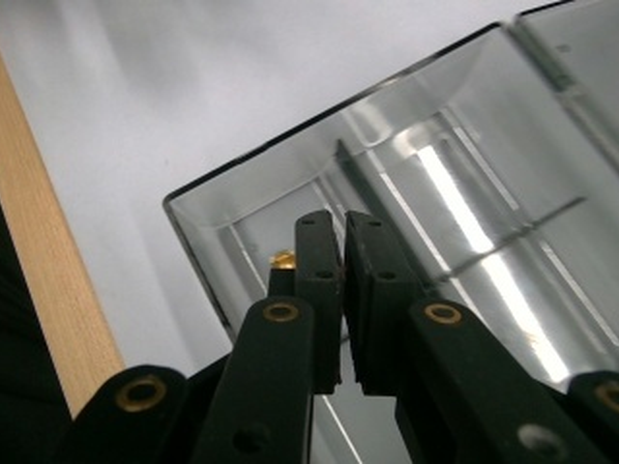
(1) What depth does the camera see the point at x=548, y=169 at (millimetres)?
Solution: 168 millimetres.
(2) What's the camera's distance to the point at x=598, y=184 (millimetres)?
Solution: 166 millimetres.
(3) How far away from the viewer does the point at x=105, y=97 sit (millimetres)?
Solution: 183 millimetres.
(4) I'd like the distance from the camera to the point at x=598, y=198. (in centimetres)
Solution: 16.4 centimetres.
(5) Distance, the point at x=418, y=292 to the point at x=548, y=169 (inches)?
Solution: 5.0 inches.
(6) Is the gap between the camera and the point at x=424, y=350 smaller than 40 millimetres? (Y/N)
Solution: N.
